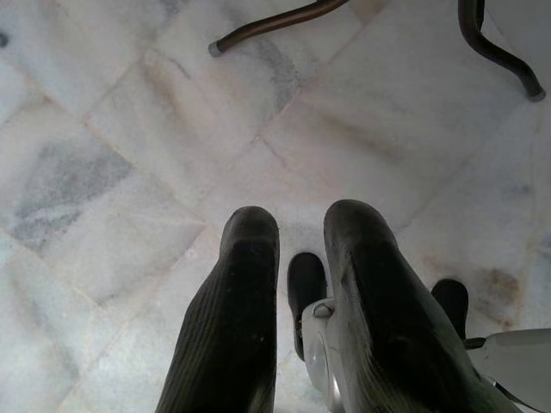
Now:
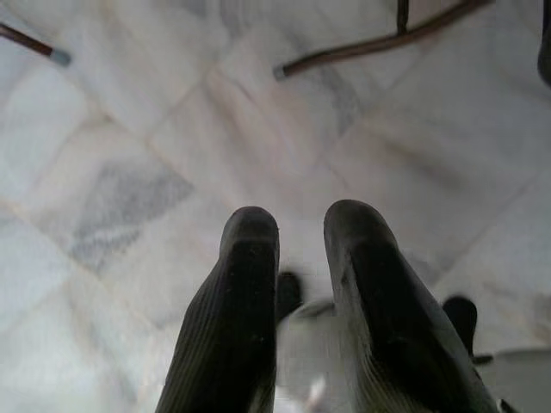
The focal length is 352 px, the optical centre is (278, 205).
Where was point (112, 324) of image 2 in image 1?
[54, 302]
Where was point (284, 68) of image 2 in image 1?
[217, 42]
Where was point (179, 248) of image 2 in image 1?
[118, 226]
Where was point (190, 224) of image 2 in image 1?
[129, 202]
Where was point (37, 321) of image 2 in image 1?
out of view
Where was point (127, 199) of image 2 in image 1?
[68, 179]
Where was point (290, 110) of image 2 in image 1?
[228, 86]
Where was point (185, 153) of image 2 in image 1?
[123, 132]
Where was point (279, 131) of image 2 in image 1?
[216, 108]
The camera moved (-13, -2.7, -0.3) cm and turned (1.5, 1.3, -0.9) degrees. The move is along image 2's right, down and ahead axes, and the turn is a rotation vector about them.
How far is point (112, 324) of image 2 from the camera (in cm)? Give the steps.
In image 1: (54, 302)
Lens distortion: small
Without the rotation = (54, 302) rotated by (-1.5, -1.3, 0.9) degrees = (39, 310)
Shift in x = 39 - 112 = -73 px
Pixels from centre = 39 - 278 = -239 px
Depth = (focal length * move right - pixels from centre * move ahead) / shift = (352 * (-13) - (-239) * (-0.3)) / (-73) = (-4576 - 71.7) / (-73) = -4647.7 / (-73) = 63.7 cm
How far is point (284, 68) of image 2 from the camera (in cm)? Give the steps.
In image 1: (217, 42)
Lens distortion: small
Without the rotation = (217, 42) rotated by (-1.5, -1.3, 0.9) degrees = (212, 51)
Shift in x = 212 - 284 = -72 px
Pixels from centre = 212 - 278 = -66 px
Depth = (focal length * move right - pixels from centre * move ahead) / shift = (352 * (-13) - (-66) * (-0.3)) / (-72) = (-4576 - 19.8) / (-72) = -4595.8 / (-72) = 63.8 cm
